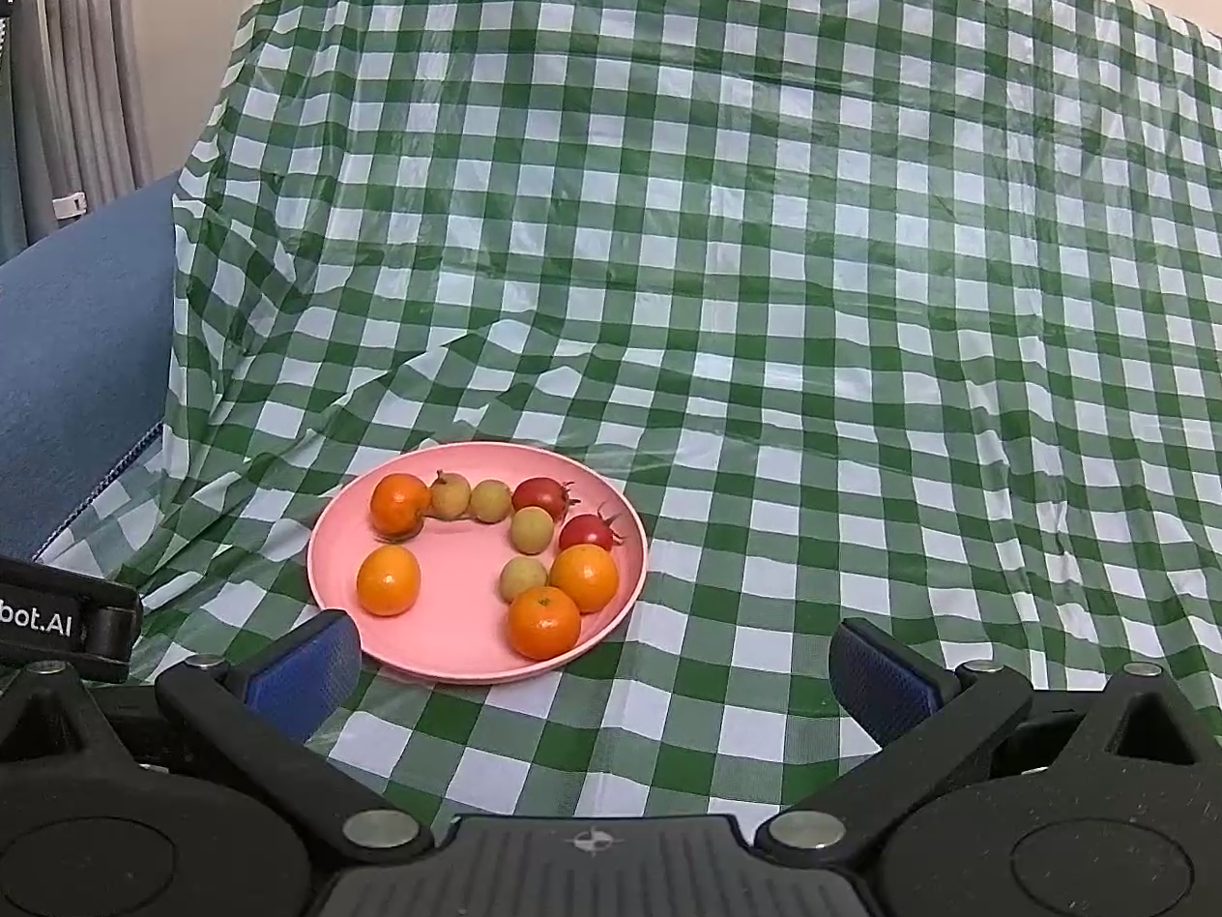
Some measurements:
the pink plate at (450, 637) est. width (millimeters)	194
the orange at (584, 572) depth estimate (millimeters)	386
the pink plate at (450, 637) observed depth (millimeters)	378
the cloth at (949, 292) vs the brownish-green round fruit at (525, 572) nearer camera	brownish-green round fruit
